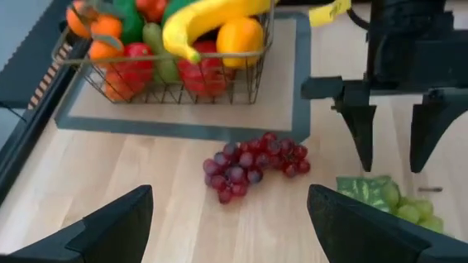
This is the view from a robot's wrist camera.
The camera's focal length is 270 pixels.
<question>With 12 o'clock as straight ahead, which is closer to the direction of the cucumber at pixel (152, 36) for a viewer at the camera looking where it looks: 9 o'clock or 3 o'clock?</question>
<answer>9 o'clock</answer>
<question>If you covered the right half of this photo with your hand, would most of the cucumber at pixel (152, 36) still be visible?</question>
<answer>yes</answer>
